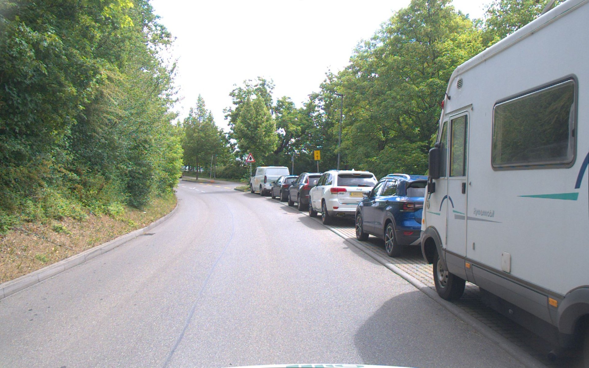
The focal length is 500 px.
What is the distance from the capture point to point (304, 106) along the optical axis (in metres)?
65.9

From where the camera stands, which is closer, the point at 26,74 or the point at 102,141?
the point at 26,74

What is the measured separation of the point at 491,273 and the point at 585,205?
1.52 meters

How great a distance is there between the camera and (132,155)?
56.0 feet

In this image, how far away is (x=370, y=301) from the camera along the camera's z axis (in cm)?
640

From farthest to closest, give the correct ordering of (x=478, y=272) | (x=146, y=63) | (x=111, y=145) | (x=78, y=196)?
(x=146, y=63) → (x=111, y=145) → (x=78, y=196) → (x=478, y=272)

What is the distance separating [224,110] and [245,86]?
18.0 feet

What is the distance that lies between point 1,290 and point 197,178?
176ft

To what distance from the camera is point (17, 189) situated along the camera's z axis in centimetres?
1012

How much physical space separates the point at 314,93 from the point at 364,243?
168 feet

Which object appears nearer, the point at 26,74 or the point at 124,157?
the point at 26,74

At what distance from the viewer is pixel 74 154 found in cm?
1357

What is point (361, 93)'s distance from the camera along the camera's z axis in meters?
28.3

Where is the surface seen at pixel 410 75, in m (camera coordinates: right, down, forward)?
(6.58, -5.96, 29.36)

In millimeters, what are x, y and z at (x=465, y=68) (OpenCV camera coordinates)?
(1859, -1203, 5543)

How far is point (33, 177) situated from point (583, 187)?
9.36 meters

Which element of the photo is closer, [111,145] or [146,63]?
[111,145]

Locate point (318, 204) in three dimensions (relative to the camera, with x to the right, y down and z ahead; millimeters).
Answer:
(678, 799, 17692)

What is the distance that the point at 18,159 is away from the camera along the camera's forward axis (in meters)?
9.98

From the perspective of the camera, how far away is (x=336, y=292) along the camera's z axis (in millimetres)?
6879

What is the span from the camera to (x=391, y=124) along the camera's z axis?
27.8 m

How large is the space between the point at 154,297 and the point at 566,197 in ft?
16.9

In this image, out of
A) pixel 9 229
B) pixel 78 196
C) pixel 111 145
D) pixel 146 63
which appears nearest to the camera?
pixel 9 229
